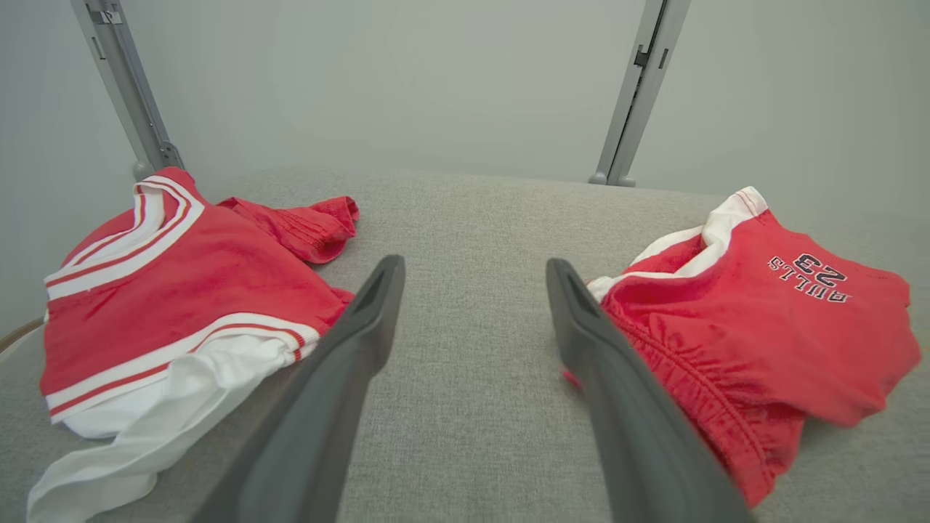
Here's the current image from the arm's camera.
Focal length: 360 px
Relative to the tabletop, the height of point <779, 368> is 6.0 cm.
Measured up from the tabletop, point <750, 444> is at 3.5 cm.
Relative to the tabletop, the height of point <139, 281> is 3.0 cm.
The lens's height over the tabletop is 19.1 cm.
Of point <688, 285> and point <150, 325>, point <688, 285> is higher.
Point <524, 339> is 0.0 cm above the tabletop.
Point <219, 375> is 7.2 cm above the tabletop.
